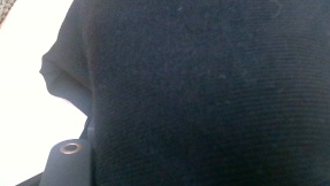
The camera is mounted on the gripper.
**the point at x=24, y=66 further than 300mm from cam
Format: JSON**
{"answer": false}

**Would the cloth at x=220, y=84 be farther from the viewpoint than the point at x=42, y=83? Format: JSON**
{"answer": false}

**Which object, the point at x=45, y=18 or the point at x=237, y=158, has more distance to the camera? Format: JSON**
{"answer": "point at x=45, y=18"}

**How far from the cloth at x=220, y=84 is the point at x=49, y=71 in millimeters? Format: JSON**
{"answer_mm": 104}

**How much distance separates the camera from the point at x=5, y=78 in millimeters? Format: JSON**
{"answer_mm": 133}

